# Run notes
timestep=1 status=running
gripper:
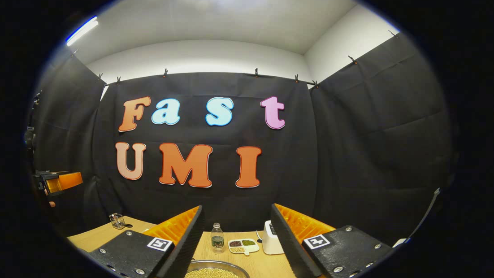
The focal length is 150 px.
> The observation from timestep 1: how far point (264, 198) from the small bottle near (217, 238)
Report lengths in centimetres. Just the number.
45.9
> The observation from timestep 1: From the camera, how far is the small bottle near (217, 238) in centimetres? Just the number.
46.7
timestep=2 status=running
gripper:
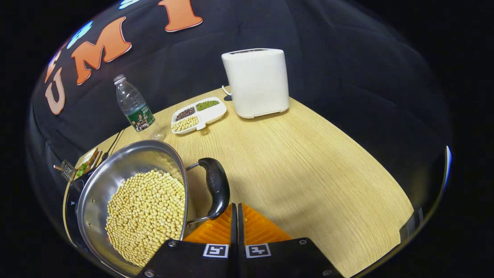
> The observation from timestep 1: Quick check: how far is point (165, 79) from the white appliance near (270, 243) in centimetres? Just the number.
135.7
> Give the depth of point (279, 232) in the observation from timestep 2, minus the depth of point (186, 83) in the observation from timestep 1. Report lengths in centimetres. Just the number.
-86.1
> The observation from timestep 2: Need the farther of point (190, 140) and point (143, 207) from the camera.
point (190, 140)
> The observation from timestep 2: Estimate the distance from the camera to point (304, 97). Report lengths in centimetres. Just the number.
69.9
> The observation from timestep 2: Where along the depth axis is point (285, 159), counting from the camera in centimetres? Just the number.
21.1
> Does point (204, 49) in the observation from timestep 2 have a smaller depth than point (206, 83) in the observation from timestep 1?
yep
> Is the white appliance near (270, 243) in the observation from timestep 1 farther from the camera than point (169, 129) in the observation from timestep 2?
yep
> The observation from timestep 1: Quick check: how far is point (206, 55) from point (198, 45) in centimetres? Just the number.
35.8
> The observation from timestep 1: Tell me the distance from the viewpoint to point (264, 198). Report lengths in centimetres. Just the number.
85.9
